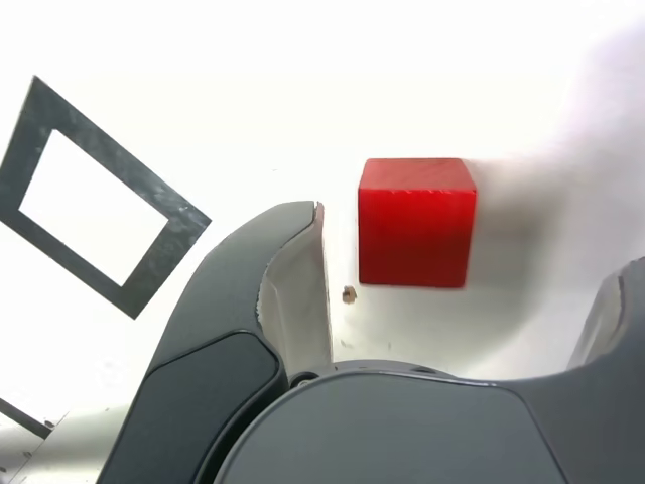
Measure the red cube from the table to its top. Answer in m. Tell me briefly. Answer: Its top is 0.042 m up.
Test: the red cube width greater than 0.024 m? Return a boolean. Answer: True
